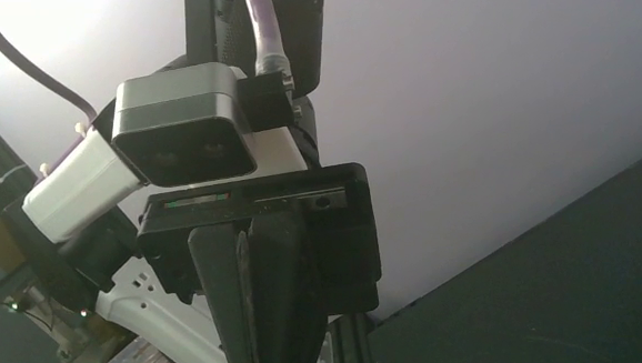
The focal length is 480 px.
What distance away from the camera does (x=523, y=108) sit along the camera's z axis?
719 millimetres

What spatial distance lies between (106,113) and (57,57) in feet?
1.54

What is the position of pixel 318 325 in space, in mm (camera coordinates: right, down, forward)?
(-2, 61, 209)

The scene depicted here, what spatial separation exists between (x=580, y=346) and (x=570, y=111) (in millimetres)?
355

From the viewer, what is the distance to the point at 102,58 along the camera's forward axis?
2.193 feet

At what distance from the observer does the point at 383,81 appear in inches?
27.49

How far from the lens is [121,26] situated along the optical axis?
656mm

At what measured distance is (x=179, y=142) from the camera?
15.7cm

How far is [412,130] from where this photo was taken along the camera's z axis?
0.72 meters

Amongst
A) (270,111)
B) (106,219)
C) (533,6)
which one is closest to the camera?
(270,111)

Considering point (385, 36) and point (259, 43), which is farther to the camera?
point (385, 36)

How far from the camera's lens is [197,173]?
174 millimetres

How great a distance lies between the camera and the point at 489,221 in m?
0.77

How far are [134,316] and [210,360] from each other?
3.23 inches

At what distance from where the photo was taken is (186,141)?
15.7cm

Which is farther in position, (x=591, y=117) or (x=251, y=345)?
(x=591, y=117)

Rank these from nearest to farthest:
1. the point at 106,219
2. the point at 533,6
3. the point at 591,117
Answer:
the point at 106,219
the point at 533,6
the point at 591,117

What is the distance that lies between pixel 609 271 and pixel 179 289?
1.660 feet

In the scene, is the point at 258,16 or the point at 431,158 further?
the point at 431,158

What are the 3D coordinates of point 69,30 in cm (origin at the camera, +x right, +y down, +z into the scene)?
(-36.8, -22.1, 65.4)

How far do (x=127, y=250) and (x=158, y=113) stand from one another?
1.158ft

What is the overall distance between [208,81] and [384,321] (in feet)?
2.14

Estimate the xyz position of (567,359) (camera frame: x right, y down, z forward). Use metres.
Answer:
(0.235, 0.171, 0.502)
